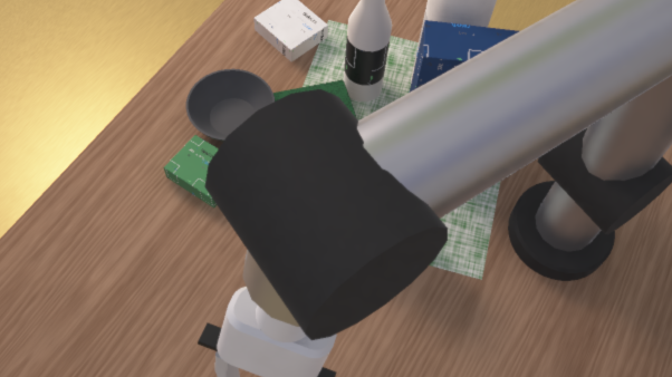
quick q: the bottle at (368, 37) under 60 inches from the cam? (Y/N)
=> Y
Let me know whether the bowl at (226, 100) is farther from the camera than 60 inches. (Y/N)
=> N
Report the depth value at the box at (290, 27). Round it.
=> 43 inches
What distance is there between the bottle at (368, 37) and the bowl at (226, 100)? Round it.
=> 10 inches
